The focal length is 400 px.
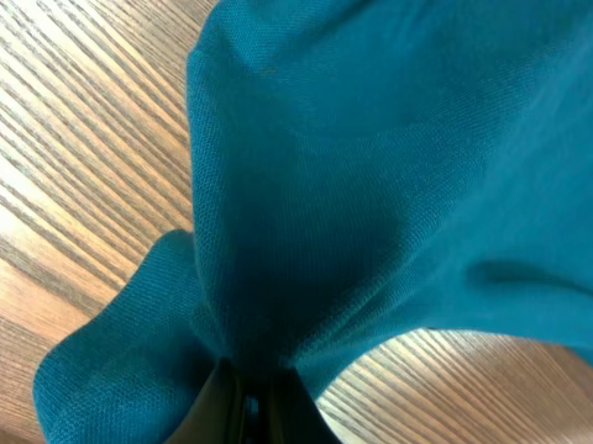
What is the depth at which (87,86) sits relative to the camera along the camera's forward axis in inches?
6.95

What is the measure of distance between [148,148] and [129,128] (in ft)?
0.043

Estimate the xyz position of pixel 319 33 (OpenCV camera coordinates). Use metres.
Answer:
(0.010, -0.090, 0.193)

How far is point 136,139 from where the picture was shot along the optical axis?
0.622 ft

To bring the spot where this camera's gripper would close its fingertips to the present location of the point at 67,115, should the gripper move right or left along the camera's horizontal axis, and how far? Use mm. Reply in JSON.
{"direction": "left", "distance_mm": 97}

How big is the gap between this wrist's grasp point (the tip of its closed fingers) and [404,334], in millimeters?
205

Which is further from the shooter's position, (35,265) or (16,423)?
(16,423)

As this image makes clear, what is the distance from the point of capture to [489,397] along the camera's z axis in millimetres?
323

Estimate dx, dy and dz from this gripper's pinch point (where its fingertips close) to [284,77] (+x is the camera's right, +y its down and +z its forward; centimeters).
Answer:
(0.4, -10.4, 9.9)

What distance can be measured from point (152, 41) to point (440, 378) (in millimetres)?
288

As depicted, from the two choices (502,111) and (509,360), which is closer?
(502,111)

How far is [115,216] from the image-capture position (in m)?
0.197

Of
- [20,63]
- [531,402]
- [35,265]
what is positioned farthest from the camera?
[531,402]

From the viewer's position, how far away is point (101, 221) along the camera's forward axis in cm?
19.6

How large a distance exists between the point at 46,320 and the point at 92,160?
0.298ft

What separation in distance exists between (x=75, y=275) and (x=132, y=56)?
4.50 inches

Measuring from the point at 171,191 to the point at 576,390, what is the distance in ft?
1.199

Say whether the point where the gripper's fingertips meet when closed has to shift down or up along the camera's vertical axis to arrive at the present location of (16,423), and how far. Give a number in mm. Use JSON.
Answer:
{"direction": "down", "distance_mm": 82}

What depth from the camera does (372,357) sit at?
27.6cm

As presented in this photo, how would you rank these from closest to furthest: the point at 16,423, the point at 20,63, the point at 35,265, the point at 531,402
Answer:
the point at 20,63 → the point at 35,265 → the point at 16,423 → the point at 531,402

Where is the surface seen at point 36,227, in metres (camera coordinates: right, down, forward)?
(-0.129, 0.003, 0.187)

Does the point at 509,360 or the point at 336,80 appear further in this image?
the point at 509,360

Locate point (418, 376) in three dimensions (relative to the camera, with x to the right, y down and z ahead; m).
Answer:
(0.086, 0.111, 0.294)

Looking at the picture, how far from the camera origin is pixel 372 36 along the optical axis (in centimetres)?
20.1

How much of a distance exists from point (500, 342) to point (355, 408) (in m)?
0.119

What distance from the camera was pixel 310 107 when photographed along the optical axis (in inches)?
7.68

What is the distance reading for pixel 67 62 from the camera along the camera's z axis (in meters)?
0.171
